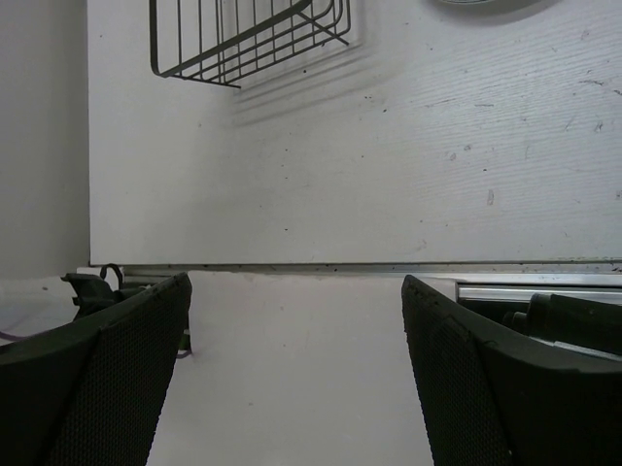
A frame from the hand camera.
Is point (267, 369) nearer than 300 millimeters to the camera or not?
No.
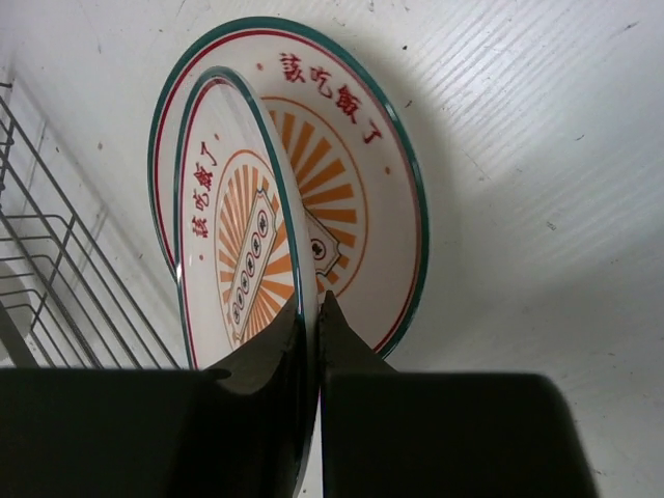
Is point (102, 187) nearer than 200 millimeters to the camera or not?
No.
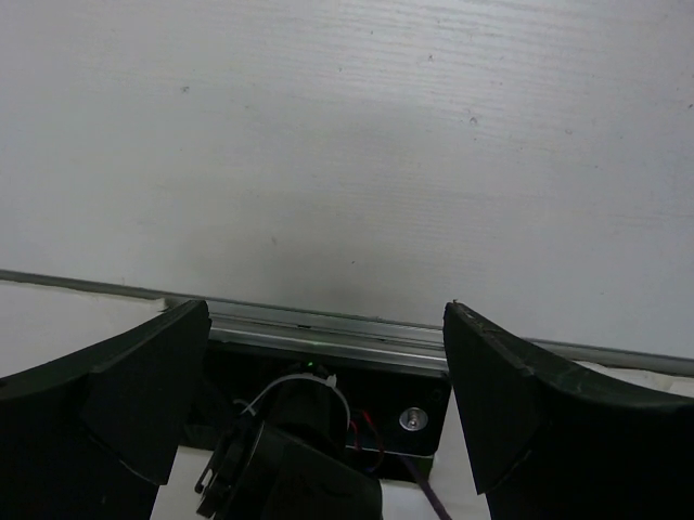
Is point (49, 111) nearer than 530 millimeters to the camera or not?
Yes.
